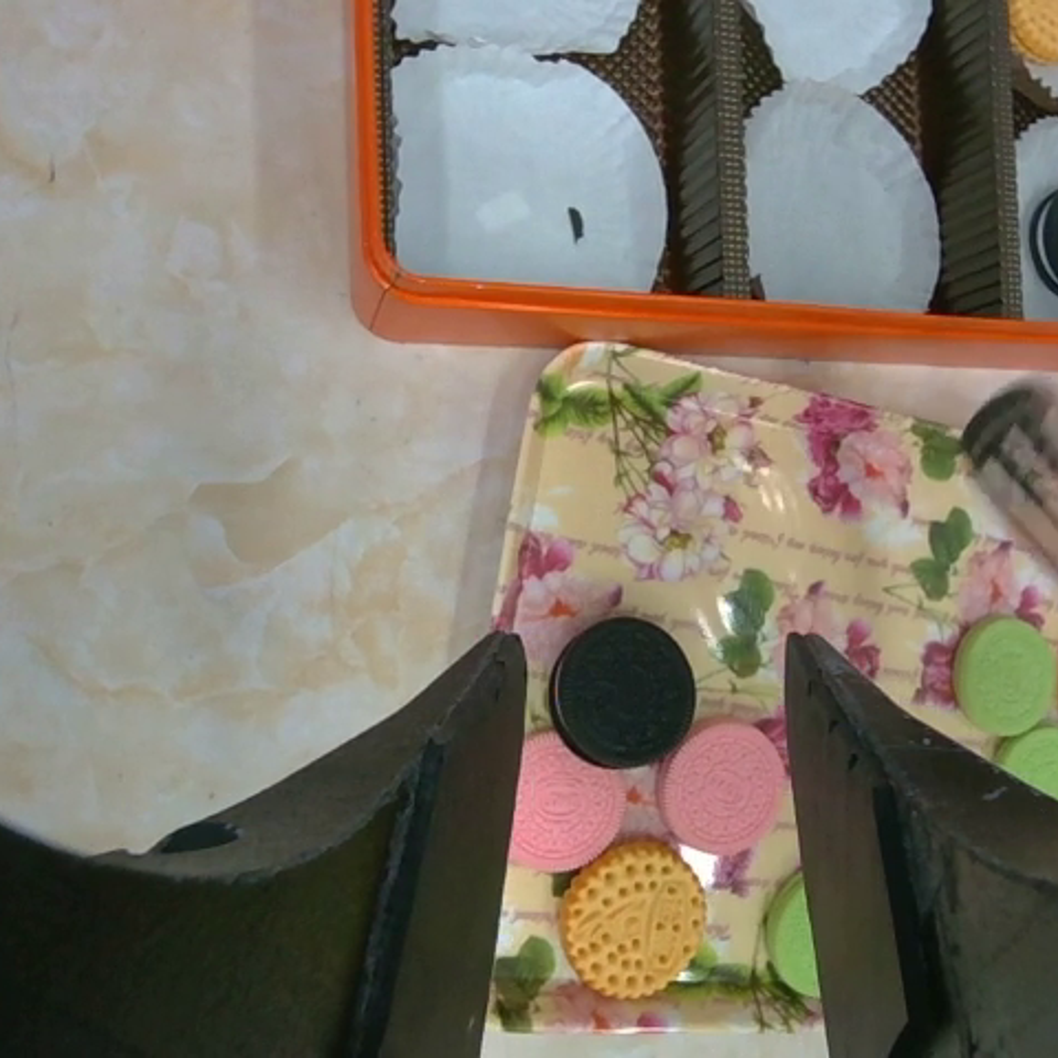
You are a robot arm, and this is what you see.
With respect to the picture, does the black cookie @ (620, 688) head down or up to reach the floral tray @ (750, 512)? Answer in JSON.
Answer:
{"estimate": "up"}
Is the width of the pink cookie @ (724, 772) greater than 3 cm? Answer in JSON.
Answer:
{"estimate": true}
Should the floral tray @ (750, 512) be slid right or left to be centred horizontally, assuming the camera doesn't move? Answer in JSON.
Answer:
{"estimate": "left"}
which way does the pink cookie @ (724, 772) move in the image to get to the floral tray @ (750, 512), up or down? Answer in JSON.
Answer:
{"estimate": "up"}
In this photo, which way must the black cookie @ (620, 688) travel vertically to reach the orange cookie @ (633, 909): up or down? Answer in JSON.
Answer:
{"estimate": "down"}
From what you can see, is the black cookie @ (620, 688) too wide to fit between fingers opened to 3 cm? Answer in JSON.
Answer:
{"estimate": true}
